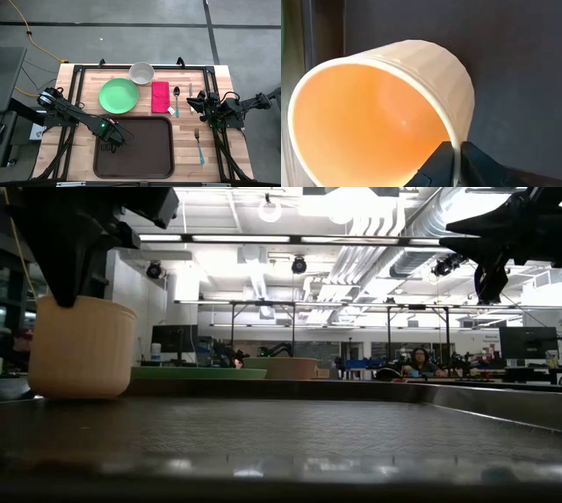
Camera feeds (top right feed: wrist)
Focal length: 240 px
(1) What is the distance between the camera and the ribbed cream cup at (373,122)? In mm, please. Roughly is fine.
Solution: 172 millimetres.
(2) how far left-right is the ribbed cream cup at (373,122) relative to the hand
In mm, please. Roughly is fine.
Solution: Left 57 millimetres.
